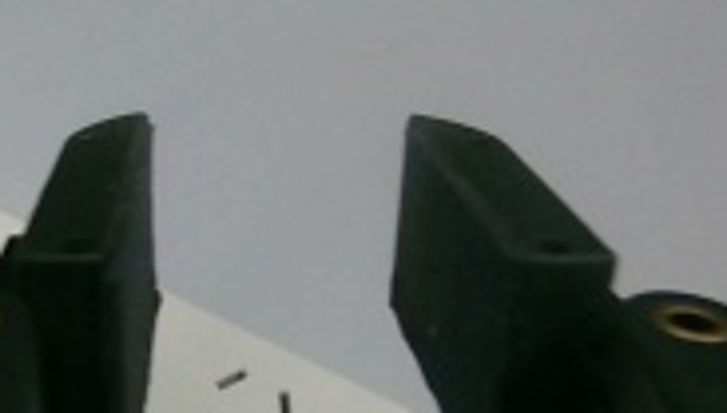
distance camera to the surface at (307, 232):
0.28 m
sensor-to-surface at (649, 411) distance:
0.07 m
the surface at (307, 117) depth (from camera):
0.31 m
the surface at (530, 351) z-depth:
0.09 m
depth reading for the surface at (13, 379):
0.07 m
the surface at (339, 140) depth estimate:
0.31 m
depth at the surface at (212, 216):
0.27 m
